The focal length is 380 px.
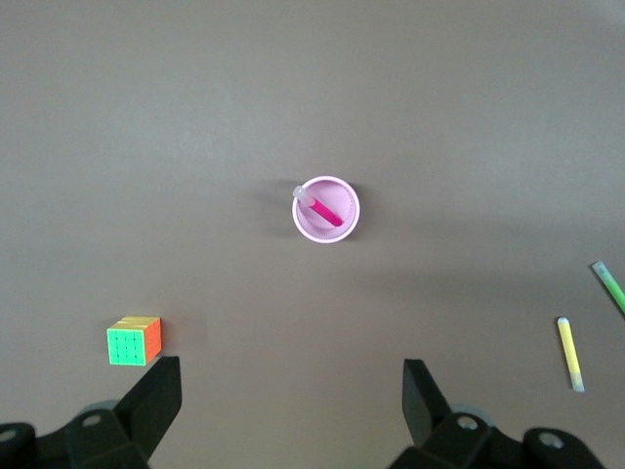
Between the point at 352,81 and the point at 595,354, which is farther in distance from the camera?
the point at 595,354

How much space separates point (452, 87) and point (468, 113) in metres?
0.05

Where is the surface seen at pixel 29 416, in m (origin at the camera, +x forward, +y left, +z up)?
(0.682, 0.518, -0.323)

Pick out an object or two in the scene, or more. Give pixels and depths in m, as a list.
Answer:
- marker (327, 211): 0.550 m
- cup (304, 228): 0.527 m

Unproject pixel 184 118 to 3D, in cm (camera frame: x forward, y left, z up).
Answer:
(58.8, 20.4, 18.7)

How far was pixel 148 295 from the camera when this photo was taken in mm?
636

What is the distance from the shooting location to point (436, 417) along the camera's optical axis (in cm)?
11.4

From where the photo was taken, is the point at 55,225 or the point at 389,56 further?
the point at 55,225

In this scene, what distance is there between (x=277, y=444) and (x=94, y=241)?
472 mm

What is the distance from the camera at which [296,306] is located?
2.064 ft

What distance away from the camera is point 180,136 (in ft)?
1.94

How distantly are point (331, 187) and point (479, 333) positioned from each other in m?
0.34

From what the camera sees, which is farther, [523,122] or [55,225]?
[55,225]

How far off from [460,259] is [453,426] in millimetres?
539

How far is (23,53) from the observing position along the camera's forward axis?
22.88 inches

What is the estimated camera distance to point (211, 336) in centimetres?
64.4

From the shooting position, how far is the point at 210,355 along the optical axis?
64.9 cm

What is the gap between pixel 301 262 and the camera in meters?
0.62
